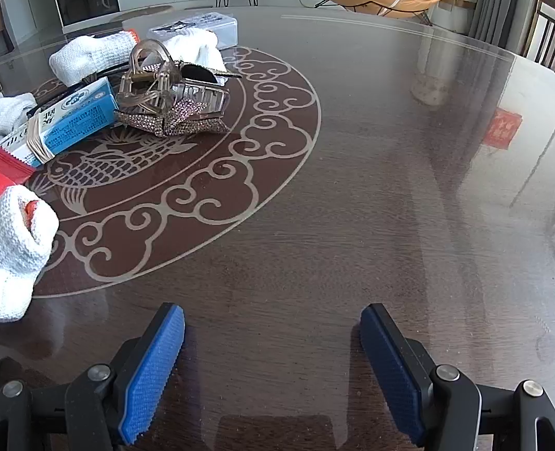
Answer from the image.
Looking at point (97,0) and point (176,266), what sits nearer the lens is point (176,266).
The distance from the camera to point (239,314) is 12.8 cm.
Point (189,267) appears at a camera distance of 14.1 cm.
